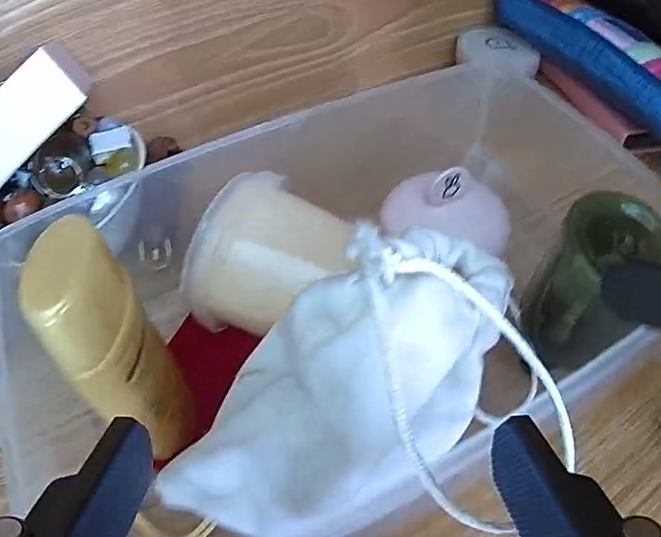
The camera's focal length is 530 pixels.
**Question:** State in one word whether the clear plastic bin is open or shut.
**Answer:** Open

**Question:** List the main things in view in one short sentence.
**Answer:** A clear plastic bin holds a white drawstring pouch, a gold bottle, a cream tub, a round pink object, a green glass container and something flat and red.

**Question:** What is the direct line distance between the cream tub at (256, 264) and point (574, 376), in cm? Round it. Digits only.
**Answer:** 11

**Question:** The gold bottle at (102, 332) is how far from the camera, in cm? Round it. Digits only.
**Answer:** 13

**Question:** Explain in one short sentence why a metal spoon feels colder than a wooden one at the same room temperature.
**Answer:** Metal conducts heat away from your hand faster than wood does.

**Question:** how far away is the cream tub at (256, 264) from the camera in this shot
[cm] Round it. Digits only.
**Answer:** 19

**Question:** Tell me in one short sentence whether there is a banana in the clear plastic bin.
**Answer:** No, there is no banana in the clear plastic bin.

